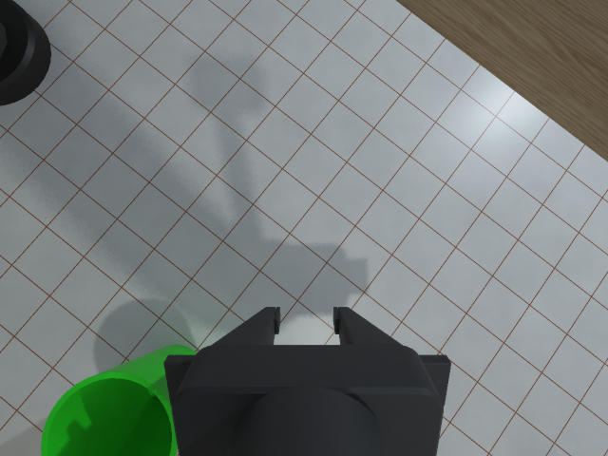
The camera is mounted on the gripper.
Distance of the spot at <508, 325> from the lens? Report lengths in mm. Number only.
261
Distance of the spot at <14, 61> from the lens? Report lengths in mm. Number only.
243
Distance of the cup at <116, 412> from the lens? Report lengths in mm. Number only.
205
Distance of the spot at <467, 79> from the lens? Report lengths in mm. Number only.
281
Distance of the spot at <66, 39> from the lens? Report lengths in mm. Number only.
268
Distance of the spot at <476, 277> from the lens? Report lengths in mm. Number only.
264
